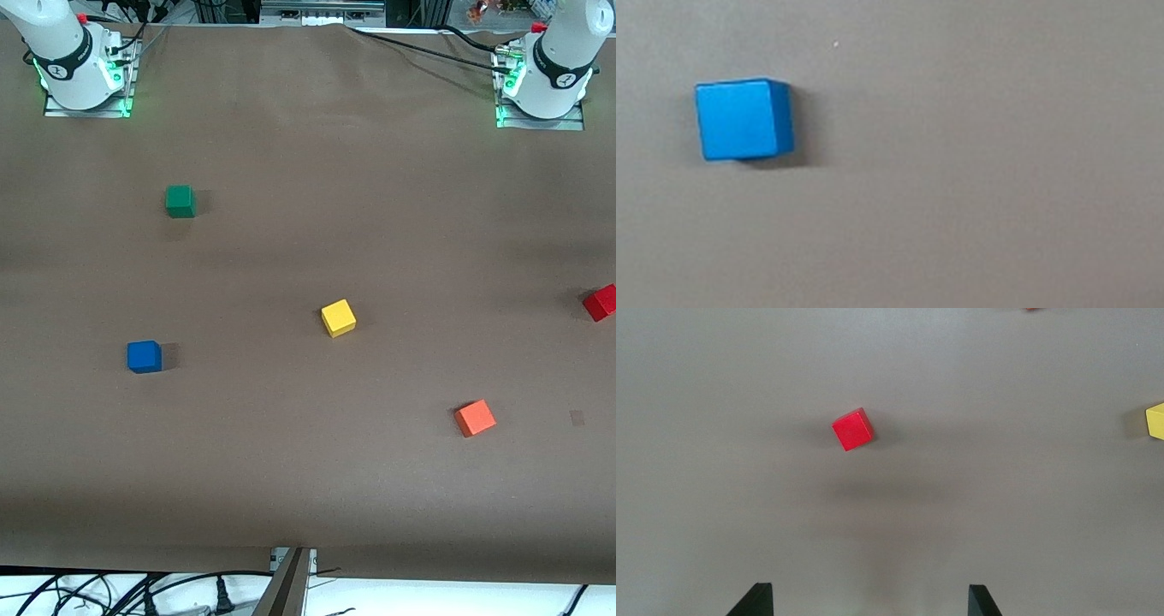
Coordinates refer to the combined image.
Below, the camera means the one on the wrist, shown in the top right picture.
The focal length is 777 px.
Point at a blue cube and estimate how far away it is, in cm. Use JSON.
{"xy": [741, 119], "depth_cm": 48.8}
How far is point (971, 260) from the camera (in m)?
0.559
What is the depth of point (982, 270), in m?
0.561
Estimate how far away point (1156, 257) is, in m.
0.556
